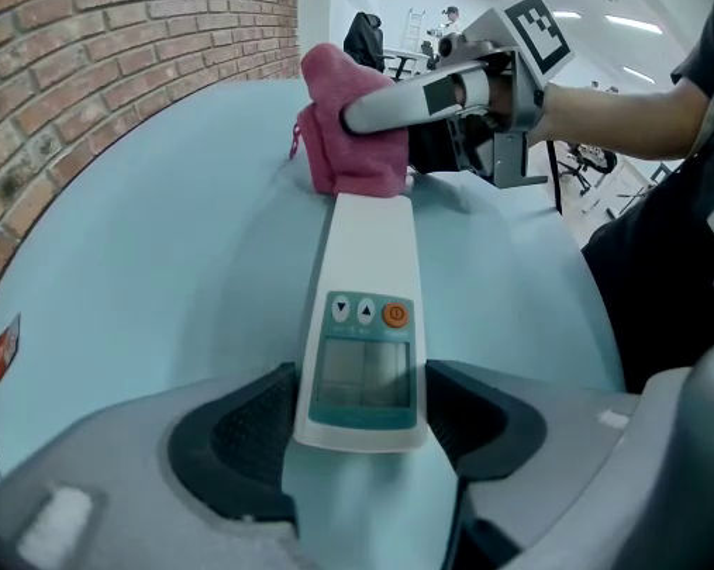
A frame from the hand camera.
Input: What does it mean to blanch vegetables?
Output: Boil them briefly, then cool in ice water
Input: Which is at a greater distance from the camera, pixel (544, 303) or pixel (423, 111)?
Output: Pixel (544, 303).
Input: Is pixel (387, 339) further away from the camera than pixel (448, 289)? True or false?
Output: False.
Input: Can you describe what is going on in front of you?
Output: My gripper's jaws are around the near end of a white handheld device with a small screen and buttons, on a pale blue-green table. Another gripper, by a person's arm, is holding a pink cloth at the device's far end. A brick wall runs along the left, and a bright room with a chair and a ladder is in the background.
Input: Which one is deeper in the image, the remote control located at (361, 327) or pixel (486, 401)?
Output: The remote control located at (361, 327).
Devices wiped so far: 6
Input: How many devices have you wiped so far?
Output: I have wiped 6 devices so far.
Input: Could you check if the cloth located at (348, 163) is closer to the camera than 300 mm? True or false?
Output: True.
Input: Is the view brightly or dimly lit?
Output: Brightly lit
